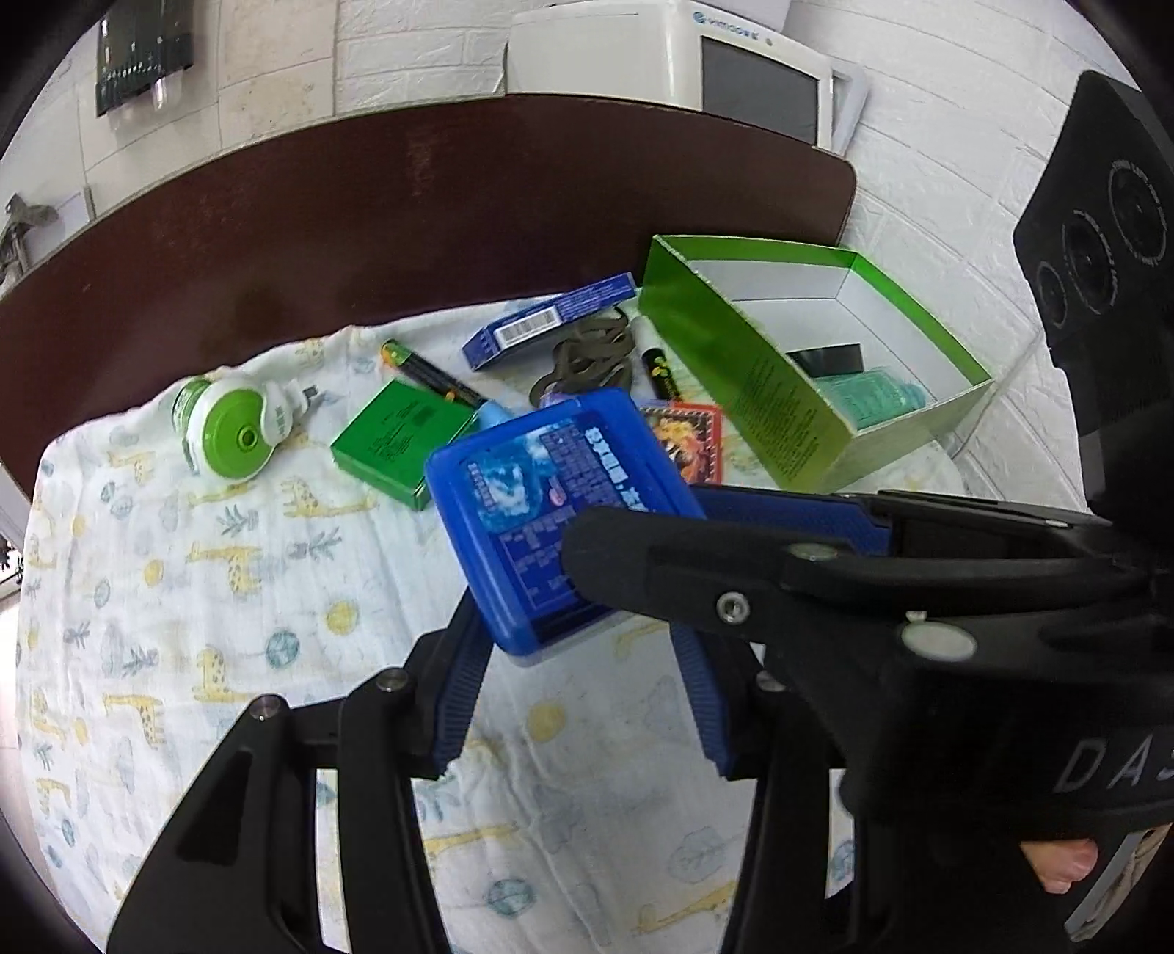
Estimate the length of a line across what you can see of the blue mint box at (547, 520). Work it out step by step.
Real size ≈ 5.3 cm
Endpoints: (461, 563), (670, 461)
Size in pixels = √((670 − 461)² + (563 − 461)²) = 233 px
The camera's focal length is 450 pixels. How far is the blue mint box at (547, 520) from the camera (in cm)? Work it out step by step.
Distance from the camera = focal length × real size ÷ size in pixels = 450 × 5.3 ÷ 233 = 10.2 cm
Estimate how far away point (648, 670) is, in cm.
18.3
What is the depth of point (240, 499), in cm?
20.1
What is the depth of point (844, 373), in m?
0.249
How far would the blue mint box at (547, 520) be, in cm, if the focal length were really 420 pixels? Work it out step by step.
Distance from the camera = focal length × real size ÷ size in pixels = 420 × 5.3 ÷ 233 = 9.6 cm
